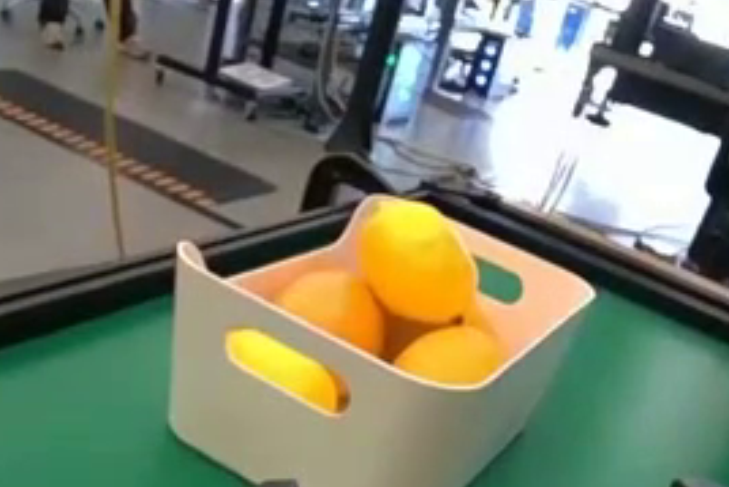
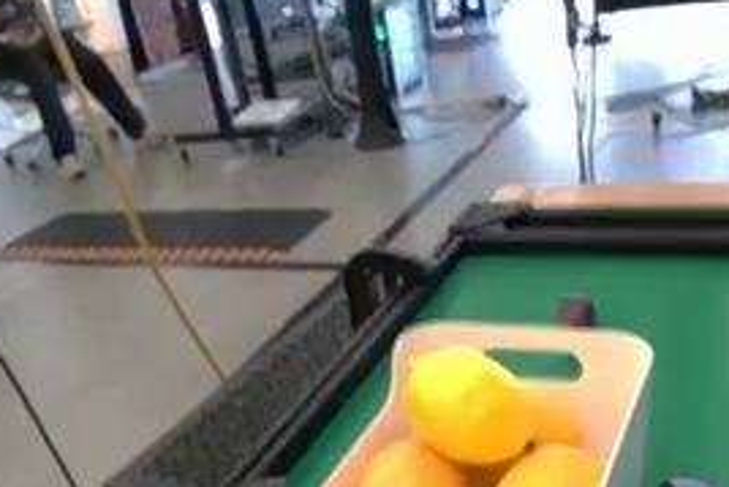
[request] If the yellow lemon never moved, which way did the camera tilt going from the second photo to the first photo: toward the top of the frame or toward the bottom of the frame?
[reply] toward the bottom of the frame
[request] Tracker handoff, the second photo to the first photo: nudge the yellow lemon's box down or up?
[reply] up
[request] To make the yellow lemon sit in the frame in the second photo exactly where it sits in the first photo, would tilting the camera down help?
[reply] yes
